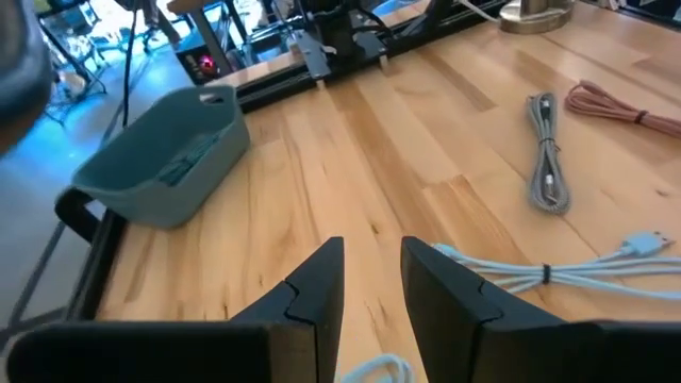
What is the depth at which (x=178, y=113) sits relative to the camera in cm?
51.6

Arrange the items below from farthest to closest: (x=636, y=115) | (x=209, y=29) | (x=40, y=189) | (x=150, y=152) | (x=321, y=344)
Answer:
1. (x=40, y=189)
2. (x=209, y=29)
3. (x=150, y=152)
4. (x=636, y=115)
5. (x=321, y=344)

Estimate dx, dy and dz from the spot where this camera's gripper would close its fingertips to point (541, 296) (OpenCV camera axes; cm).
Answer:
(13.5, 5.5, 14.0)

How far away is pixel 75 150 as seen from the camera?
2.757 m

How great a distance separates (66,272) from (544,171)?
2.207 meters

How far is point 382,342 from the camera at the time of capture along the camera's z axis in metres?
0.258

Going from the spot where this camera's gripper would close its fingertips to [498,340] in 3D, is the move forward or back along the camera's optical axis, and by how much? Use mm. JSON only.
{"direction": "back", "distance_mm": 57}

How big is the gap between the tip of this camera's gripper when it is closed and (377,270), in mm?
199

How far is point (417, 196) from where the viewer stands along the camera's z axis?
34.7 cm

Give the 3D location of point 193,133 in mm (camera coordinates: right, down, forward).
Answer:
(-234, -96, 537)

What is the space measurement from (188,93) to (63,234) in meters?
2.094

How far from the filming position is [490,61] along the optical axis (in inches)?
18.85

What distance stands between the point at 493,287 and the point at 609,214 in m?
0.277

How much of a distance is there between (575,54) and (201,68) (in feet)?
7.307

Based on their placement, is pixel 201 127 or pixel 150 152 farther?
pixel 201 127

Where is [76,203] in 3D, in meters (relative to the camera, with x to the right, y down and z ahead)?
(-0.366, 0.012, 0.468)

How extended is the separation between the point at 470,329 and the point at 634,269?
0.848ft

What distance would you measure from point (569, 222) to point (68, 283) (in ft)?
7.036

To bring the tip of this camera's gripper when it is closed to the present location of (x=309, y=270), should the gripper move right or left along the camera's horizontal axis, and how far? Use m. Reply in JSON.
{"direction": "left", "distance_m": 0.018}

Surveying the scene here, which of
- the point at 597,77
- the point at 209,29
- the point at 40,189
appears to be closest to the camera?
the point at 597,77

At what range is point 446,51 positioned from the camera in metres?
0.531

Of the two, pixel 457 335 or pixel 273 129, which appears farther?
pixel 273 129

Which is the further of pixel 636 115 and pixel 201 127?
pixel 201 127

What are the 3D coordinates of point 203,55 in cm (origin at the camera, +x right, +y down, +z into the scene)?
(-86.8, -86.9, 213.9)

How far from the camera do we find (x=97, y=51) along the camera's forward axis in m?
3.477

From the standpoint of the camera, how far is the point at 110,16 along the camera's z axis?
3.439m

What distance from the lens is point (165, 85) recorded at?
9.765 feet
